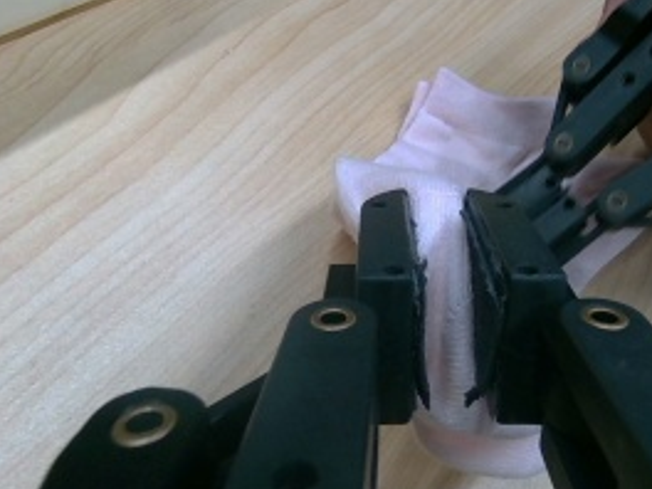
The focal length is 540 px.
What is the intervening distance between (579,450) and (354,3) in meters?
0.23

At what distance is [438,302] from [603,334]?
0.03 meters

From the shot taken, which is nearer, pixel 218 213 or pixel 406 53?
pixel 218 213

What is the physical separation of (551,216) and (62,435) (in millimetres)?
129

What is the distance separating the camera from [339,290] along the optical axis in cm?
9.4

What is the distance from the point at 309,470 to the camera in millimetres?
53

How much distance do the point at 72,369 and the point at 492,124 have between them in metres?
0.15

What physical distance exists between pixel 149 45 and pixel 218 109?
4.0 centimetres

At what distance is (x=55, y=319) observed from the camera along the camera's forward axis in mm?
144

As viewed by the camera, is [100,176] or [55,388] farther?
[100,176]

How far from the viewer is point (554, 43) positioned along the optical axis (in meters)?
0.27

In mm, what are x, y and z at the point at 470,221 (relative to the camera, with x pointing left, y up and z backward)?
(-28, 5, -101)

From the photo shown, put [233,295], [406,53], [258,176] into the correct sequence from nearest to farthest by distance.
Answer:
[233,295] → [258,176] → [406,53]

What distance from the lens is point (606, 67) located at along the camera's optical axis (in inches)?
5.46

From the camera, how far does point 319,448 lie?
55 mm

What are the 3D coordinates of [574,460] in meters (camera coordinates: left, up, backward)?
(-0.033, -0.029, -0.068)

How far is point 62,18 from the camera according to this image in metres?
0.21

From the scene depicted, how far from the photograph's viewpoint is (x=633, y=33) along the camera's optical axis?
0.445 ft

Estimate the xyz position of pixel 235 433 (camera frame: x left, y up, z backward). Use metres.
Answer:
(0.011, -0.024, -0.070)

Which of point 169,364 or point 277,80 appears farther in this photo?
point 277,80

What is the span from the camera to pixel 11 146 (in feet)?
0.56

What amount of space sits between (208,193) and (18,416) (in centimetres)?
7.7

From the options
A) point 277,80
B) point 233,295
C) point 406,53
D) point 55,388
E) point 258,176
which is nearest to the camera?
point 55,388
